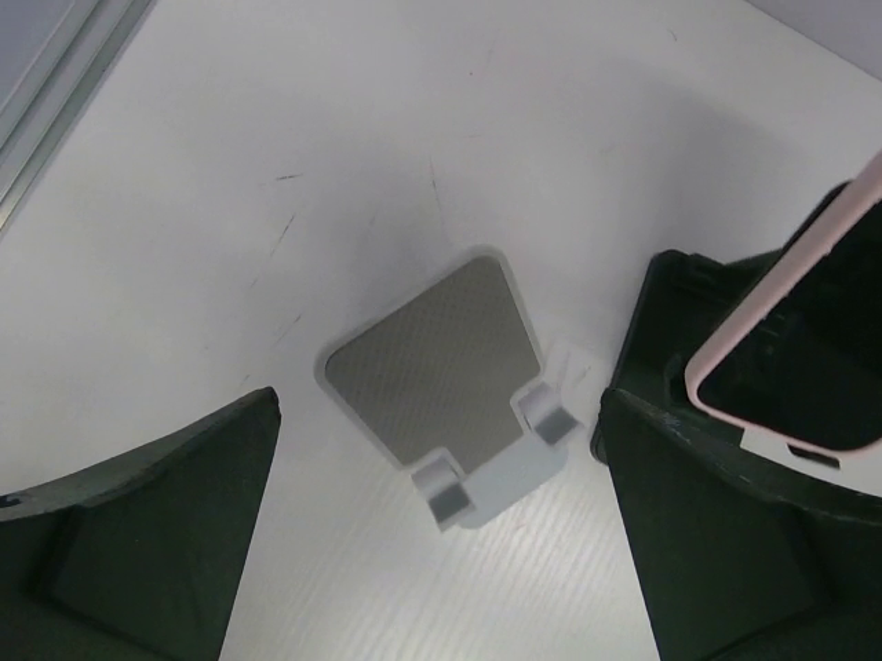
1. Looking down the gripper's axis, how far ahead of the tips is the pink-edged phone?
about 2.8 cm
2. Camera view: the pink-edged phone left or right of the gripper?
right
